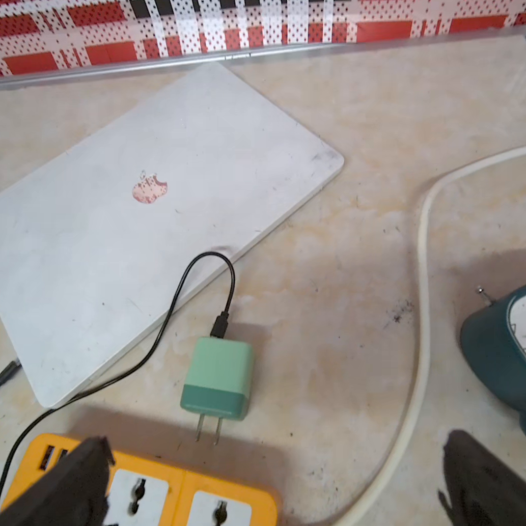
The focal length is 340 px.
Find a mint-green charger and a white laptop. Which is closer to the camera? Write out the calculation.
Mint-green charger: at (218, 380), depth: about 22.7 cm
White laptop: at (96, 244), depth: about 29.6 cm
Depths: 22.7 < 29.6
Answer: mint-green charger
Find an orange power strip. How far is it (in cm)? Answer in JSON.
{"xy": [182, 509], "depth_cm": 19.2}
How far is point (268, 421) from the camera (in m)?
0.238
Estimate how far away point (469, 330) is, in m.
0.236
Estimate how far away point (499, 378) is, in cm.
21.3
